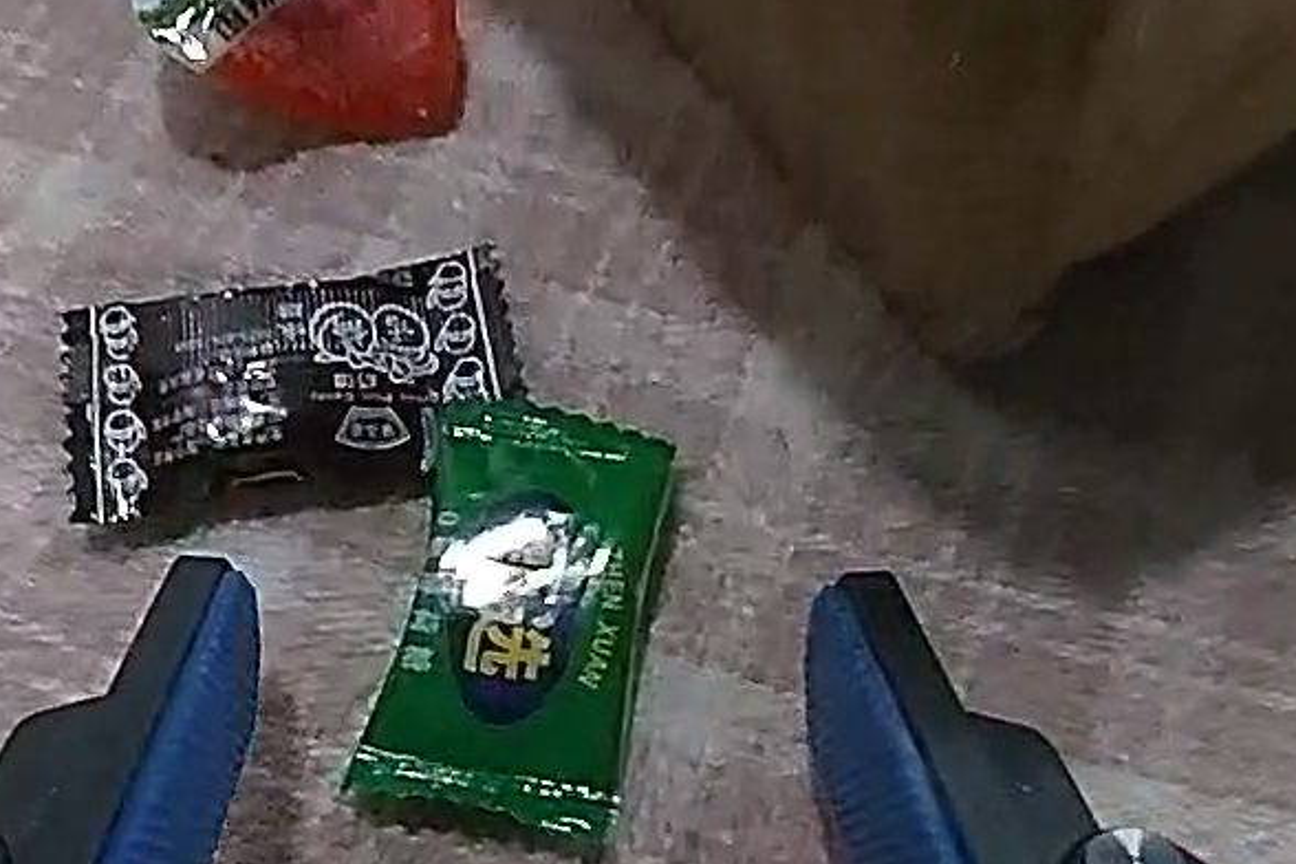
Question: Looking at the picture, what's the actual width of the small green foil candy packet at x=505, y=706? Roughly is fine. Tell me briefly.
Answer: Approximately 0.02 m.

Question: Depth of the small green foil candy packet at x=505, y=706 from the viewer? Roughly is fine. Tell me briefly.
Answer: Its depth is about 0.12 m.

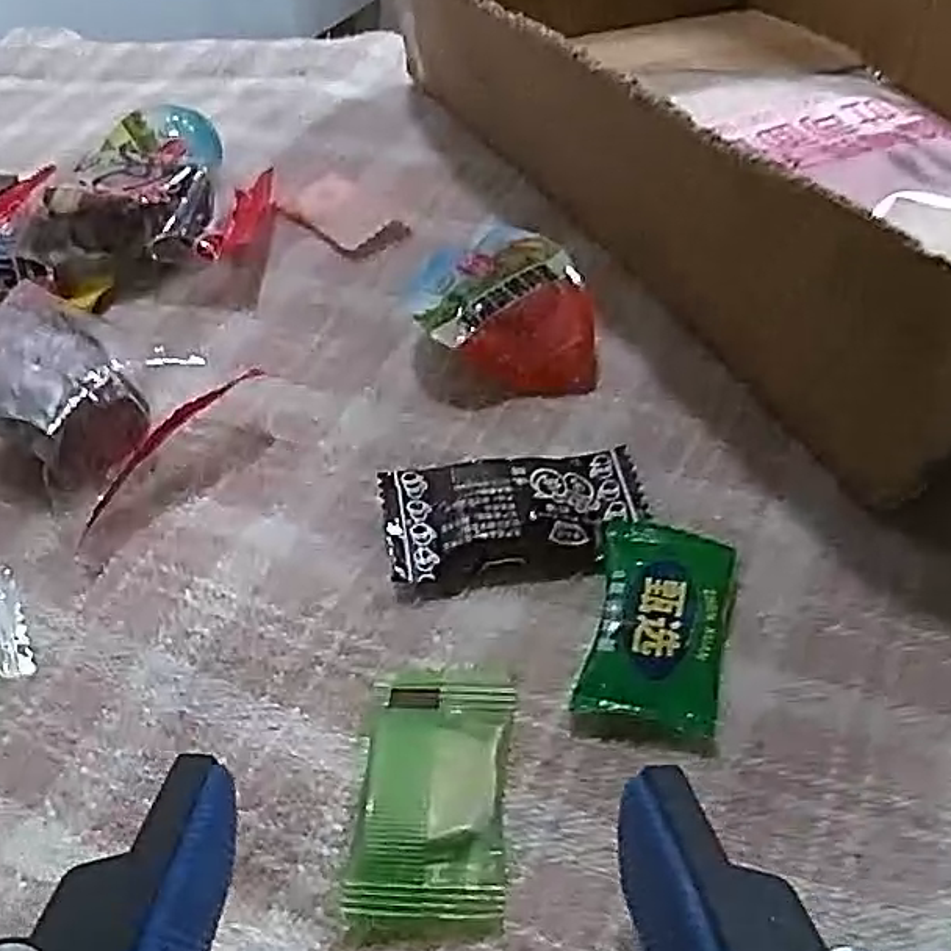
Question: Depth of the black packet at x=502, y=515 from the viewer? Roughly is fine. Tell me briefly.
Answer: Its depth is about 0.18 m.

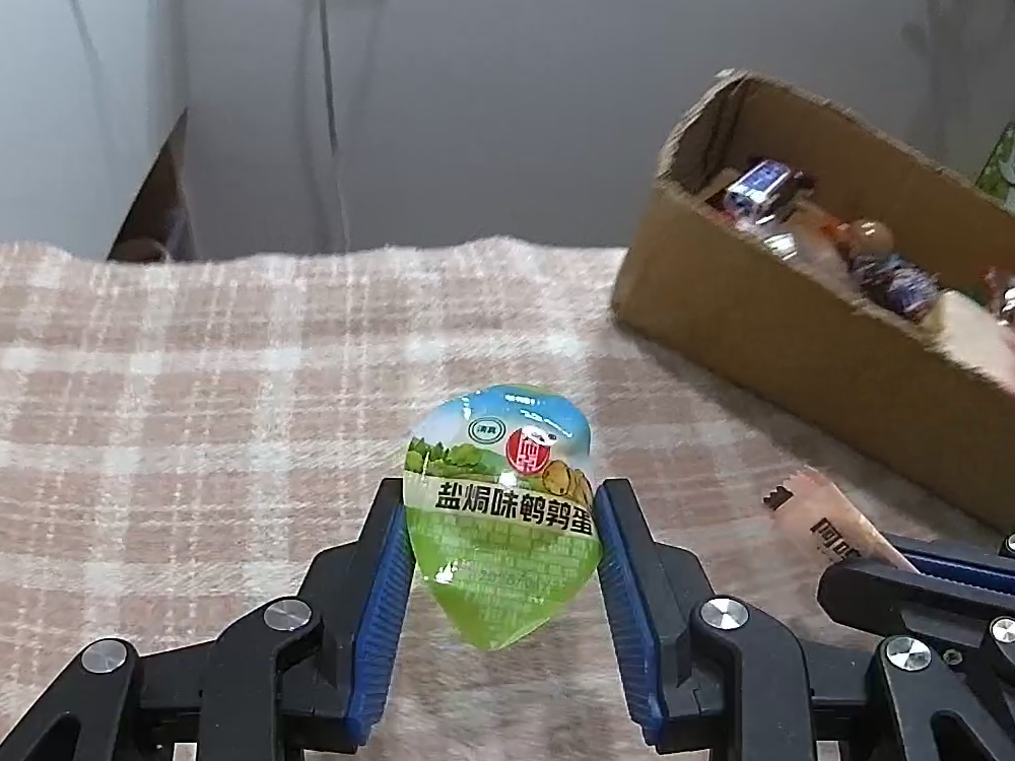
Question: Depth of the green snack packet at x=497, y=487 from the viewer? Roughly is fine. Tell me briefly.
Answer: Its depth is about 0.11 m.

